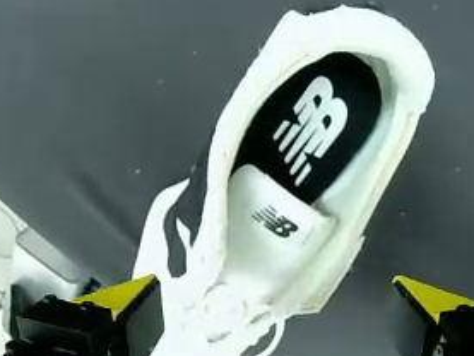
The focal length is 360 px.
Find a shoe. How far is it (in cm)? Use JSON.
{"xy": [250, 242], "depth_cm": 17.0}
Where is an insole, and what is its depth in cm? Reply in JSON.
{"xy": [315, 122], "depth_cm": 19.3}
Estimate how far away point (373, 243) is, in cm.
26.5
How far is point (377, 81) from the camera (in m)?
0.18
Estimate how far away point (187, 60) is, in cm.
23.1
